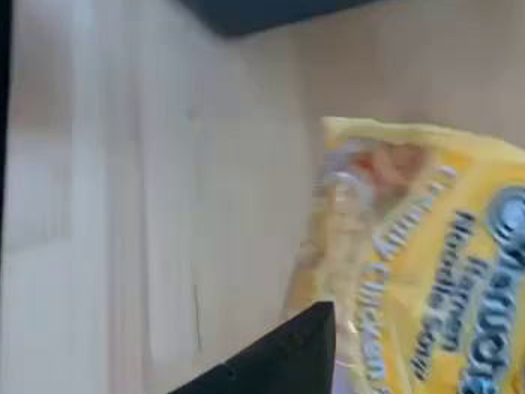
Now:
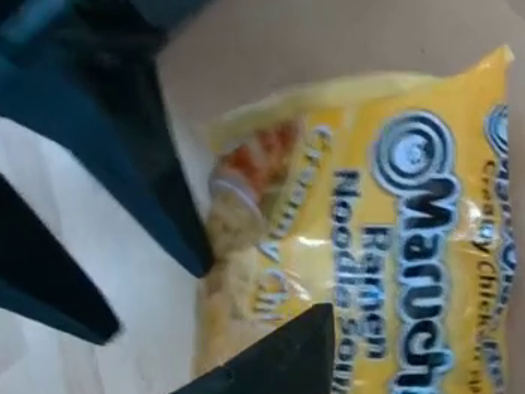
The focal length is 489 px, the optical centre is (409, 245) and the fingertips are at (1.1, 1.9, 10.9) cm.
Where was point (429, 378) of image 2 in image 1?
[492, 374]
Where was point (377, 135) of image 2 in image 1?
[495, 193]
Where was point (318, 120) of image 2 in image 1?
[447, 162]
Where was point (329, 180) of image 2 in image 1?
[448, 213]
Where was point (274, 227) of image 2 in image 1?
[387, 231]
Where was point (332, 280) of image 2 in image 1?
[431, 287]
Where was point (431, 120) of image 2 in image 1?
out of view
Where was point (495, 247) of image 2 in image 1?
out of view
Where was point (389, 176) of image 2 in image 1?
[496, 226]
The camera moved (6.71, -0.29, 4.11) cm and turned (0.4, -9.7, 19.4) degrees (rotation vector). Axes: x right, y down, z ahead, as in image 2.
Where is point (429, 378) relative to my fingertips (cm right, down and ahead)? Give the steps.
Match in image 1: (492, 374)
Lens distortion: small
Corrected for the turn = (492, 374) rotated by (-0.4, 9.7, -19.4) degrees = (621, 333)
Parallax in x = 621 - 429 = 192 px
Pixels from centre = 621 - 409 = 212 px
Depth = (focal length × move right - pixels from centre × move ahead) / parallax = (489 × 6.71 - 212 × 4.11) / 192 = (3281.19 - 871.32) / 192 = 2409.87 / 192 = 12.6 cm
Right of the camera = (x - centre x) × depth / focal length = (429 - 409) × 12.6 / 489 = 0.5 cm
Down from the camera = (y - centre y) × depth / focal length = (378 - 245) × 12.6 / 489 = 3.4 cm
From the fingertips = (right, down, depth) - fingertips = (0.5, 3.4, 12.6) - (1.1, 1.9, 10.9) = (-0.6, 1.5, 1.7) cm
If I closed now, would that point be between the fingertips? no
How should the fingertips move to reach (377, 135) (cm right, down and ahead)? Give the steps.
Match in image 1: (495, 193)
Lens distortion: small
Corrected for the turn = (495, 193) rotated by (-0.4, 9.7, -19.4) degrees = (559, 153)
Parallax in x = 559 - 377 = 182 px
Pixels from centre = 559 - 409 = 150 px
Depth = (focal length × move right - pixels from centre × move ahead) / parallax = (489 × 6.71 - 150 × 4.11) / 182 = (3281.19 - 616.5) / 182 = 2664.69 / 182 = 14.6 cm
Right of the camera = (x - centre x) × depth / focal length = (377 - 409) × 14.6 / 489 = -1.0 cm
Down from the camera = (y - centre y) × depth / focal length = (135 - 245) × 14.6 / 489 = -3.3 cm
From the fingertips = (right, down, depth) - fingertips = (-1.0, -3.3, 14.6) - (1.1, 1.9, 10.9) = (-2.1, -5.2, 3.7) cm
If I closed now, would that point be between the fingertips? no
